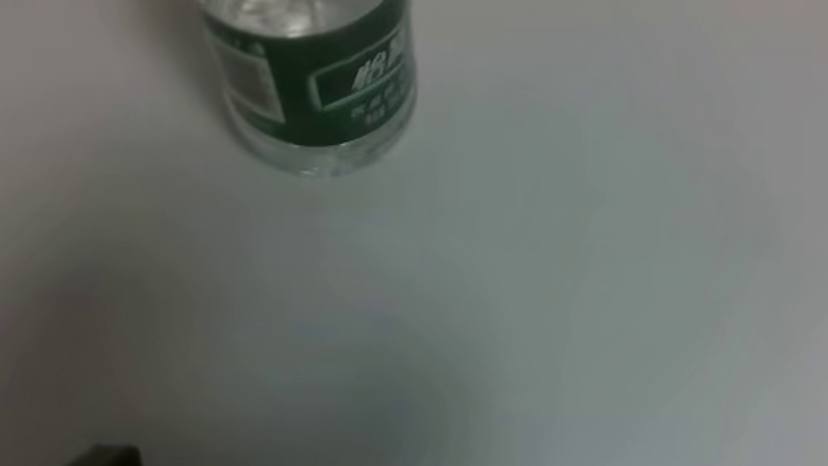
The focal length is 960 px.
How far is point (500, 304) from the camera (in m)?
0.288
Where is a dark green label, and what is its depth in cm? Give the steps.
Position in the image: (326, 88)
Endpoints: (227, 89), (412, 54)
Span in pixels = sqrt((412 - 227)**2 + (89 - 54)**2) = 188 px
Physical span ~ 5.3 cm
Depth = focal length * physical span / span in pixels = 960 * 5.3 / 188 = 27.1 cm
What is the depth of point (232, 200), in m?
0.298
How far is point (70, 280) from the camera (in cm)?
28.4
